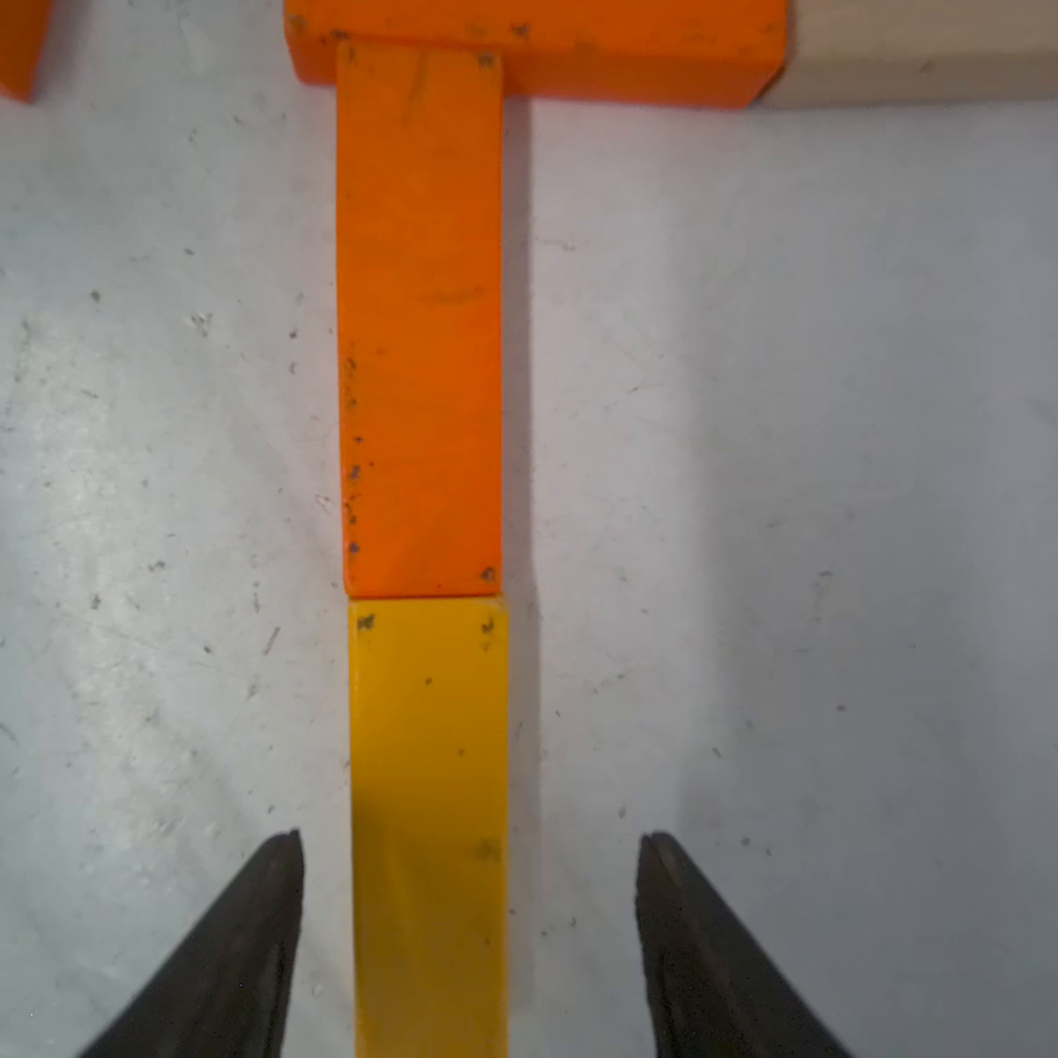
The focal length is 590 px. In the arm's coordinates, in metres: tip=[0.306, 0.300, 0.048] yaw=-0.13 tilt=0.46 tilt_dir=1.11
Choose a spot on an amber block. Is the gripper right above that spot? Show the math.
Amber block: pixel (429, 805)
Where the gripper would land: (458, 821)
Gap right in the picture ≈ -0.005 m
Gap up in the picture ≈ 0.003 m
Picture right, in the arm's axes = (cos(yaw), sin(yaw)) = (cos(-0.13), sin(-0.13)) = (0.992, -0.130)
Picture up, in the arm's axes = (-sin(yaw), cos(yaw)) = (0.130, 0.992)
Move = gap right * picture right + gap up * picture up = -0.005 * (0.992, -0.130) + 0.003 * (0.130, 0.992) = (-0.005, 0.004) m
Goal = tip + move = (0.306, 0.300) + (-0.005, 0.004) = (0.301, 0.304) m
Distance to move = sqrt((-0.005)^2 + 0.004^2) = 0.006 m
Lined up (within 0.02 m)? 0.006 < 0.02, so yes
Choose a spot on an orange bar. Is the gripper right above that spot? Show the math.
Orange bar: pixel (423, 312)
Where the gripper would land: (458, 821)
Gap right in the picture ≈ -0.007 m
Gap up in the picture ≈ 0.086 m
Picture right, in the arm's axes = (cos(yaw), sin(yaw)) = (cos(-0.13), sin(-0.13)) = (0.992, -0.130)
Picture up, in the arm's axes = (-sin(yaw), cos(yaw)) = (0.130, 0.992)
Move = gap right * picture right + gap up * picture up = -0.007 * (0.992, -0.130) + 0.086 * (0.130, 0.992) = (0.004, 0.086) m
Goal = tip + move = (0.306, 0.300) + (0.004, 0.086) = (0.310, 0.386) m
Distance to move = sqrt(0.004^2 + 0.086^2) = 0.086 m
Lined up (within 0.02 m)? 0.086 >= 0.02, so no
